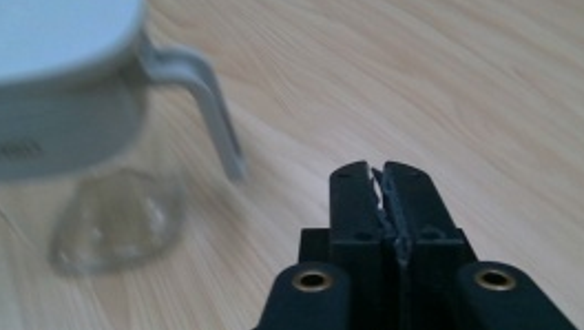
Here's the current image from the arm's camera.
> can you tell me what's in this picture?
a closed black gripper is over a light wood-grain surface, with a clear container that has a pale lid and handle off to the left.
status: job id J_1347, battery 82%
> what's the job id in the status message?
J_1347
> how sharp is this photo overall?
a bit soft and blurry
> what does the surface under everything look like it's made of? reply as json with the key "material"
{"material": "wood or wood-look laminate"}
> Checking: how far is the pale handle at (204,111) from my camera right now in centimetres? Digits only.
22.5
